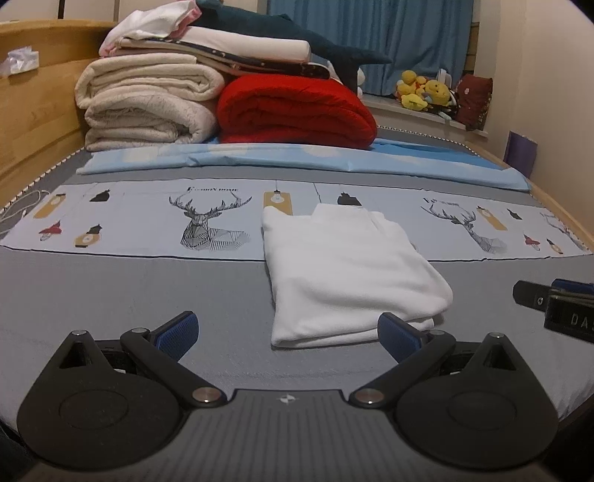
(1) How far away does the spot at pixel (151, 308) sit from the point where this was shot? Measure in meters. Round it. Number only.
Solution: 0.35
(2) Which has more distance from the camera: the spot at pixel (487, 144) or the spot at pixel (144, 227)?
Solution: spot at pixel (487, 144)
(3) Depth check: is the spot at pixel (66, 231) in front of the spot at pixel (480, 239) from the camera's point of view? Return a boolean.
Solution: true
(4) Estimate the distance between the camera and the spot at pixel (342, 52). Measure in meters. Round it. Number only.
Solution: 0.90
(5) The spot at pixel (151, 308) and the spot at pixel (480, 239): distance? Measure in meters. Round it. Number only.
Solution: 0.70
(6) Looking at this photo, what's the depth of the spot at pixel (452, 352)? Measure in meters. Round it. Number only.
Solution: 0.08
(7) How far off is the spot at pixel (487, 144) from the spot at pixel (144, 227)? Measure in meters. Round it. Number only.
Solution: 1.96
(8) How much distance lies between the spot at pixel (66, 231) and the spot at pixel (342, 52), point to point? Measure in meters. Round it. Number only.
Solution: 1.13
